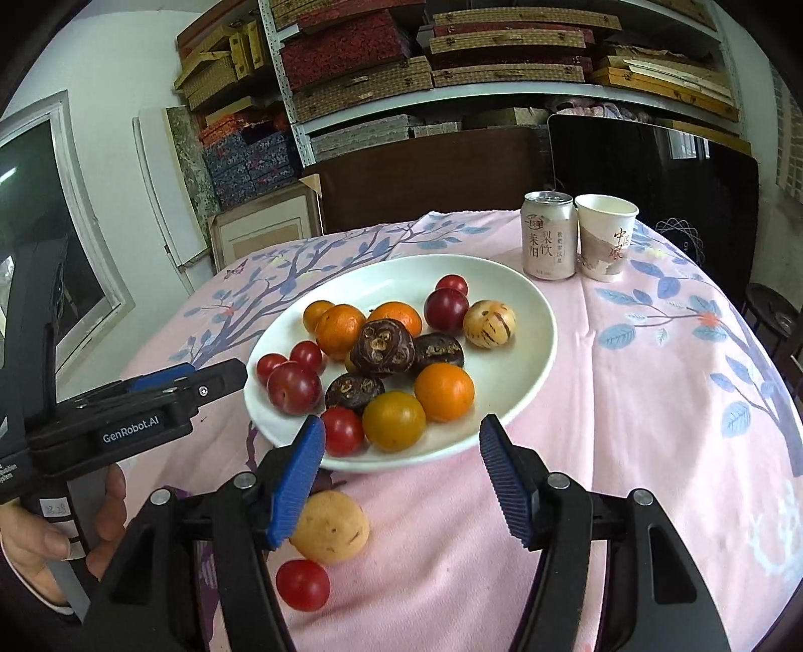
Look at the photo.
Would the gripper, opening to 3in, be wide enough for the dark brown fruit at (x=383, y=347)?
yep
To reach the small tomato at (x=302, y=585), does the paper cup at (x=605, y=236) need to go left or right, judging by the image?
left
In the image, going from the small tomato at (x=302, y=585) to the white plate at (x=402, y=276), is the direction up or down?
up
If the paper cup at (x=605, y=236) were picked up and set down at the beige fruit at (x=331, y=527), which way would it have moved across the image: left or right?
left
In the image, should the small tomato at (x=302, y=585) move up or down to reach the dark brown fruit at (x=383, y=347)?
up
